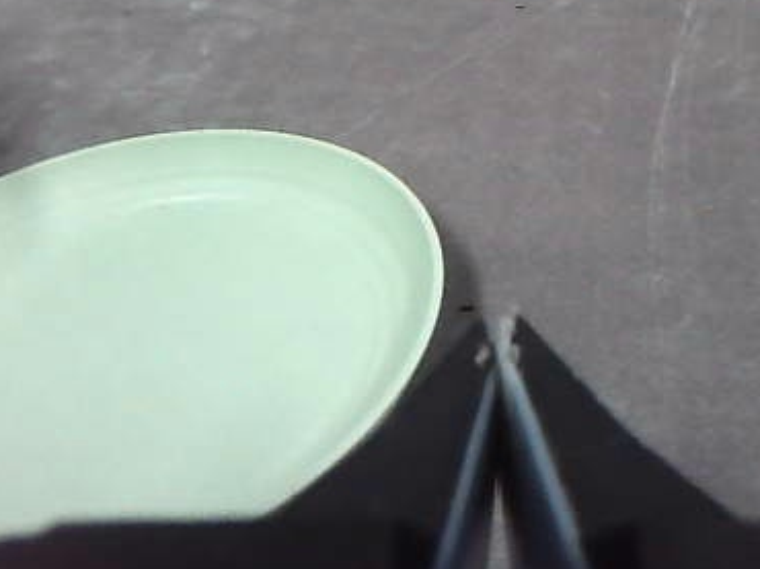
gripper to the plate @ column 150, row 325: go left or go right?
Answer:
left
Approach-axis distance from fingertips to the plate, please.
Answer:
approx. 15.1 cm
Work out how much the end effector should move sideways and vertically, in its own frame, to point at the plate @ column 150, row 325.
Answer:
left: 11.4 cm / down: 8.8 cm
